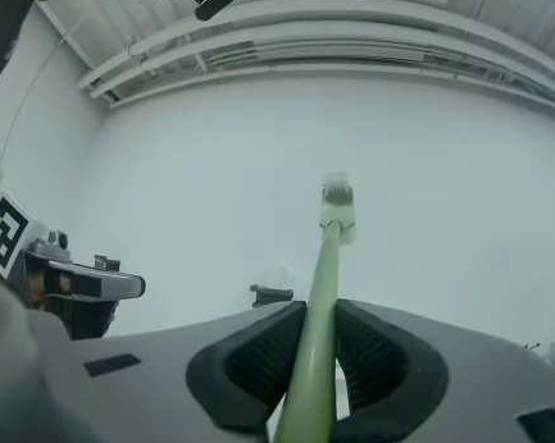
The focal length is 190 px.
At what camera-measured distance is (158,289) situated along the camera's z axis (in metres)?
1.06

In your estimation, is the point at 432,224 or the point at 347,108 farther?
the point at 347,108

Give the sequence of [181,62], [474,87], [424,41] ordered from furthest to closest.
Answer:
1. [181,62]
2. [474,87]
3. [424,41]

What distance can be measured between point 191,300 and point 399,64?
2114mm

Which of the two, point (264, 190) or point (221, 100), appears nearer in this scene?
point (264, 190)

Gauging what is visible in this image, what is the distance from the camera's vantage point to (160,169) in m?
1.32

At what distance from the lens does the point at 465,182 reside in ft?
2.59

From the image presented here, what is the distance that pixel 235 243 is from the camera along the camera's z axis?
1.01 meters

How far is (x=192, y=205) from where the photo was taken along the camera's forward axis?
1153 mm

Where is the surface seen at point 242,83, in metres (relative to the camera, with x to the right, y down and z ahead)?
(-0.338, -1.131, 1.417)

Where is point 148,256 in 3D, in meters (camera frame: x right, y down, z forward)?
(-0.800, 0.221, 1.136)

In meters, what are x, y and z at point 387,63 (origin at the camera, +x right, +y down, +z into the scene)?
(0.797, -1.242, 1.052)

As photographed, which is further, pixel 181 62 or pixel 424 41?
pixel 181 62

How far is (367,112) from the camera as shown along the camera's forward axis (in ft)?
3.52

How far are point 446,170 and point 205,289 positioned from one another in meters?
1.51

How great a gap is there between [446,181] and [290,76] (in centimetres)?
140.3

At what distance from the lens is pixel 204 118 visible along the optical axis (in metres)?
1.38

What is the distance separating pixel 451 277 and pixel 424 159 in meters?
0.70

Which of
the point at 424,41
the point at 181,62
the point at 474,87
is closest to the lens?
the point at 424,41

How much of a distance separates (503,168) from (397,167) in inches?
33.53

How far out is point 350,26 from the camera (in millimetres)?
831

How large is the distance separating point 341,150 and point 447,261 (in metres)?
0.85

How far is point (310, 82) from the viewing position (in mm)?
1256
